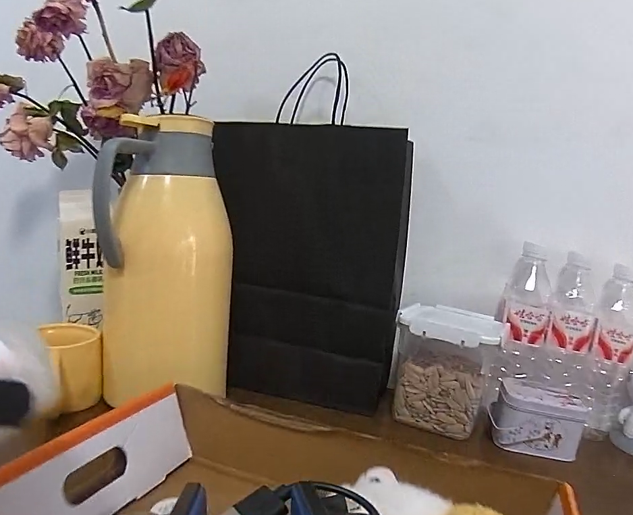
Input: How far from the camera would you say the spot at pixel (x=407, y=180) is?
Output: Looks like 56.2 cm.
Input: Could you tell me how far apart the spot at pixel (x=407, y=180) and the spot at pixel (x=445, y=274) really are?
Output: Looks like 15.9 cm.
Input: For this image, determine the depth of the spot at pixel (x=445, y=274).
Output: 65.7 cm from the camera.
